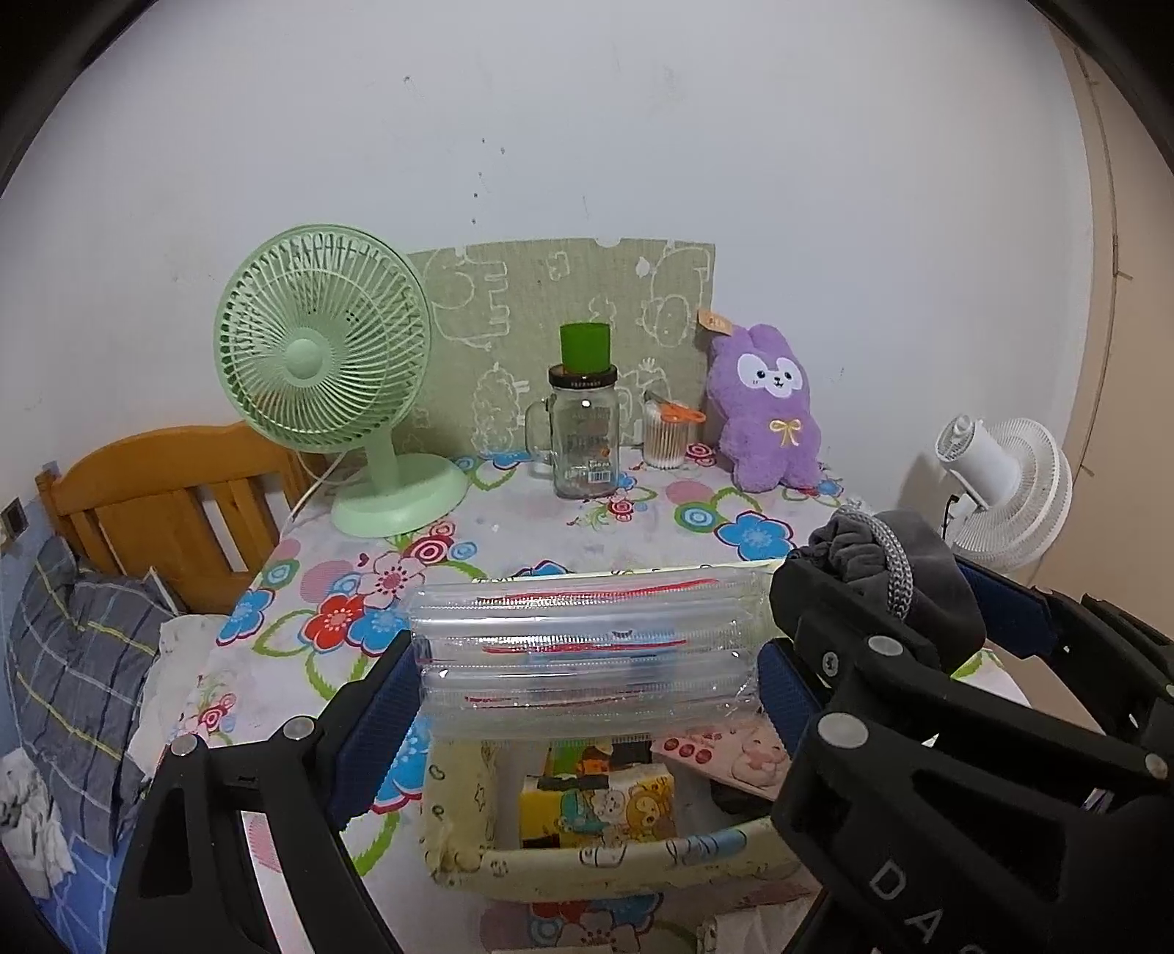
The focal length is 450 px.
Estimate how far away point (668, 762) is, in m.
0.21
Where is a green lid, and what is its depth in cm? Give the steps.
Location: (585, 339)
Opposite edges: (561, 349), (609, 348)
Apparent span = sqrt((609 - 561)^2 + (349 - 348)^2) = 48 px
True span ≈ 4.8 cm
Depth = focal length * true span / apparent span = 450 * 4.8 / 48 = 45.0 cm
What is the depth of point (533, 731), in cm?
10.7
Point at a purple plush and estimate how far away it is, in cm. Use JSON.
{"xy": [756, 382], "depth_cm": 49.8}
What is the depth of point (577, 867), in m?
0.12
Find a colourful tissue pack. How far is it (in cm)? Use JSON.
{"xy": [621, 806], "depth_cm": 17.2}
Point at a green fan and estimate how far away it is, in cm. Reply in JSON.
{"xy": [323, 323], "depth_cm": 29.3}
